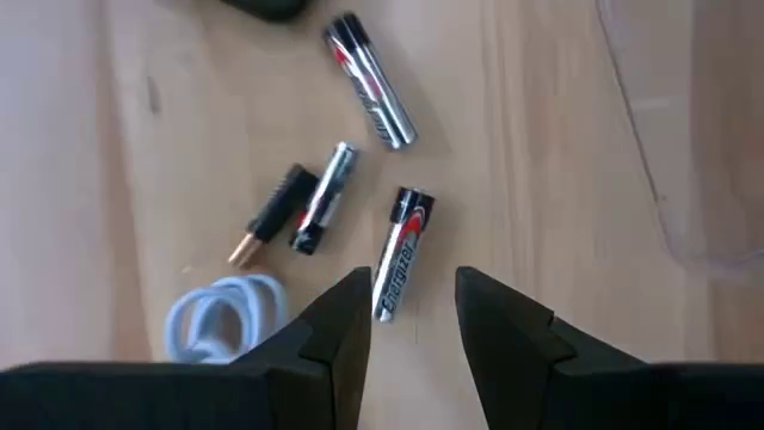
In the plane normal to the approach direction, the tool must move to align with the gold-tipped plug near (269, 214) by 2 inches left and 0 inches up.
